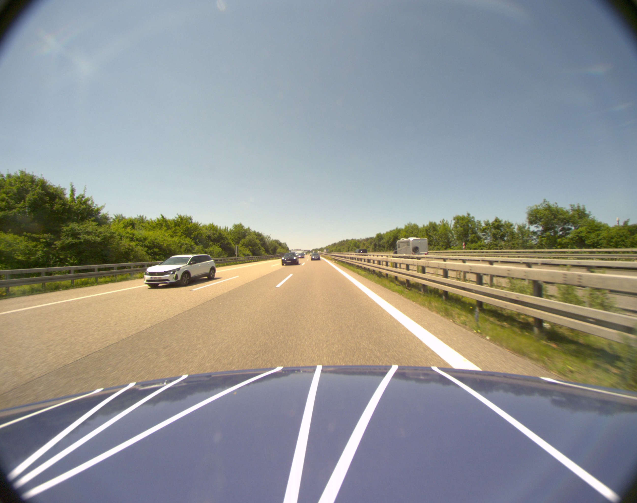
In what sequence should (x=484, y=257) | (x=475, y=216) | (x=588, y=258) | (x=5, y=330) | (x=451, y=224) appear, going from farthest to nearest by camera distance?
(x=451, y=224) → (x=475, y=216) → (x=484, y=257) → (x=588, y=258) → (x=5, y=330)

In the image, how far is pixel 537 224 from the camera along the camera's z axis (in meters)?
25.8

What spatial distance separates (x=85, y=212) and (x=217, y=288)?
18.3m

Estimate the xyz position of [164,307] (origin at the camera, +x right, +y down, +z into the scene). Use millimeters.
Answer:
(-5096, 1762, 7322)

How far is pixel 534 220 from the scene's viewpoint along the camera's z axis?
25.0 m

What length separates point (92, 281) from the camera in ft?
45.6

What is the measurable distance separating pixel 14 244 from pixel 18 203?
11.3 ft

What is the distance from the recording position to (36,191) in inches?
602

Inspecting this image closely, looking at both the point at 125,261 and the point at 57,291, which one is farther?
the point at 125,261

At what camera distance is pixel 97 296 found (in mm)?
10160

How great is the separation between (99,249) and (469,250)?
42.0 m

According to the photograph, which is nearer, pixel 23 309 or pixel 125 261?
pixel 23 309

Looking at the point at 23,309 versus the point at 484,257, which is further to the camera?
the point at 484,257

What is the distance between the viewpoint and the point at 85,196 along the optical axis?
66.8ft

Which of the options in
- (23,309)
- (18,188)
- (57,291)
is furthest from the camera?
(18,188)

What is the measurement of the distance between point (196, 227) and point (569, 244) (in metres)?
45.7

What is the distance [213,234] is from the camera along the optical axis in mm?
40643

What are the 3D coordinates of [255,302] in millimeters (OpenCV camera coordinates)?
(-2192, 1652, 7661)

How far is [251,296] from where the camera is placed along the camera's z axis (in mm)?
8758

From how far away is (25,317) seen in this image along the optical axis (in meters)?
6.77

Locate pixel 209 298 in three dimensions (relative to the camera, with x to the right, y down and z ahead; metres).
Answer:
(-4.24, 1.72, 8.60)

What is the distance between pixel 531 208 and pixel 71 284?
4094cm

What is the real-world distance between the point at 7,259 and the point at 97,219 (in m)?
8.36
